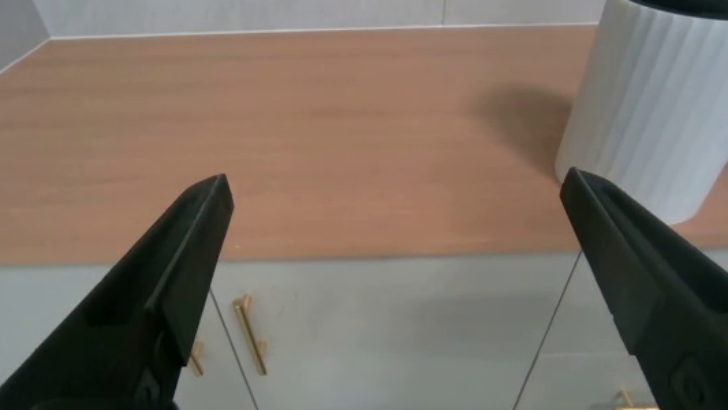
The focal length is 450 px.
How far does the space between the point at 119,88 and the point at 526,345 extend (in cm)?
72.6

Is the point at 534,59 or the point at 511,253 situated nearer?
the point at 511,253

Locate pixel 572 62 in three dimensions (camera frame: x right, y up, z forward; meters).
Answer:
(0.367, 0.251, 0.769)

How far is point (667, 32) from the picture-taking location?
1.136ft

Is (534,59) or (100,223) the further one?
(534,59)

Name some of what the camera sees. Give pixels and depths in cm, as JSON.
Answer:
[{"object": "holder", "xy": [675, 92], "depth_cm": 36.4}]

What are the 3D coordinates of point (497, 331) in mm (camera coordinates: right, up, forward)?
(171, -162, 563)

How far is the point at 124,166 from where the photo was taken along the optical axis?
533mm

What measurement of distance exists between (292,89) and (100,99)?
29.5cm

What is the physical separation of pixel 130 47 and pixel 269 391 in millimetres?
680

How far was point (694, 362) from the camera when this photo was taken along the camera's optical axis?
77mm

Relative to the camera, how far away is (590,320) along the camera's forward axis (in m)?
0.562

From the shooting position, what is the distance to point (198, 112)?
0.632 metres

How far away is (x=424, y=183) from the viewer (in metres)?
0.499

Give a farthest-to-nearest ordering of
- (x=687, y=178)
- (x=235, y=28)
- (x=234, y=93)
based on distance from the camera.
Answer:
(x=235, y=28) → (x=234, y=93) → (x=687, y=178)

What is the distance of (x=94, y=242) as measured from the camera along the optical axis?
436 millimetres

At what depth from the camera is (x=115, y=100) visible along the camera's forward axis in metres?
0.668

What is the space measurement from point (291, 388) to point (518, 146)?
1.545ft
